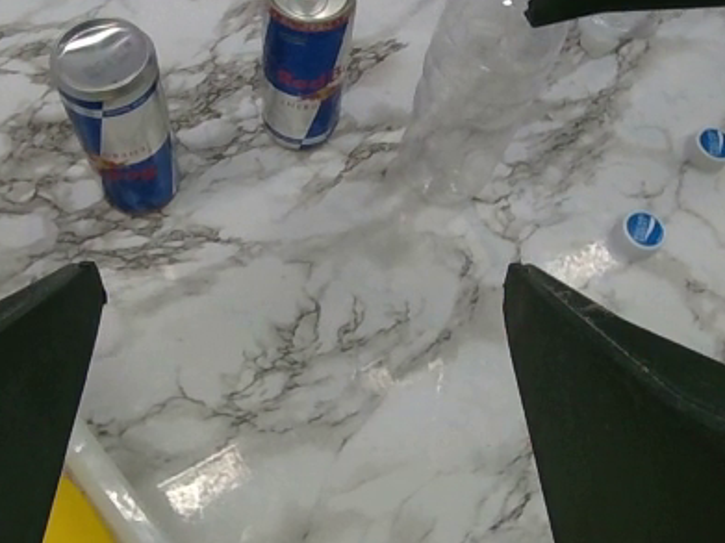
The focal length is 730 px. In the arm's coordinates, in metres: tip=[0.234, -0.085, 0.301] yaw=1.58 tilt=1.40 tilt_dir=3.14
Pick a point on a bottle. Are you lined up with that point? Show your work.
Bottle: pixel (483, 80)
Where the gripper would land if lowered straight down: (278, 484)
Gap right in the picture: about 0.095 m
Gap up in the picture: about 0.172 m
Picture right, in the arm's axes = (cos(yaw), sin(yaw)) = (cos(1.58), sin(1.58)) = (-0.009, 1.000)
Picture up, in the arm's axes = (-sin(yaw), cos(yaw)) = (-1.000, -0.009)
Move = gap right * picture right + gap up * picture up = 0.095 * (-0.009, 1.000) + 0.172 * (-1.000, -0.009) = (-0.173, 0.093) m
New position = tip + move = (0.234, -0.085) + (-0.173, 0.093) = (0.061, 0.008) m
Length of the move = sqrt((-0.173)^2 + 0.093^2) = 0.196 m
Lined up (within 0.02 m)? 0.196 >= 0.02, so no
